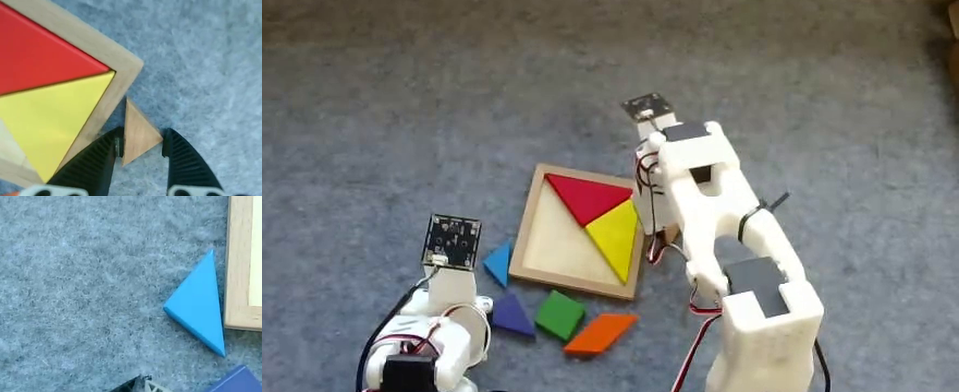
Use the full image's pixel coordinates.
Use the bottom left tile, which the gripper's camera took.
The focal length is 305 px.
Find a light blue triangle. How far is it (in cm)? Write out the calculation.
Position in the image: (199, 305)
Edges: (164, 309), (219, 302)
Apparent size = sqrt((219 - 164)^2 + (309 - 302)^2) = 55 px
Real size: about 2.3 cm
Distance = focal length * real size / apparent size = 305 * 2.3 / 55 = 12.8 cm
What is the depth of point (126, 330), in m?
0.138
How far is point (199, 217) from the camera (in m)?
0.142
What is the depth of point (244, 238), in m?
0.130
